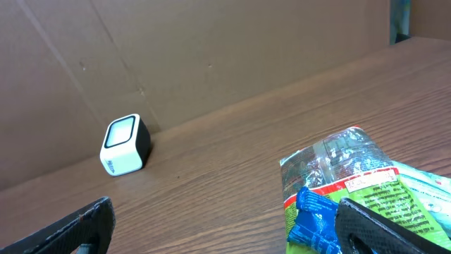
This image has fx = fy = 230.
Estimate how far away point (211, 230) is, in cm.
30.5
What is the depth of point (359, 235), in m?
0.079
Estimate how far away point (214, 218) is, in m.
0.320
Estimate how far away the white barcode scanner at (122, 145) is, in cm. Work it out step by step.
Actual size ≈ 11.4 cm
Endpoints: (100, 153), (150, 137)
Apparent size = sqrt((150 - 100)^2 + (153 - 137)^2) = 52 px
Depth = focal length * actual size / apparent size = 230 * 11.4 / 52 = 50.4 cm
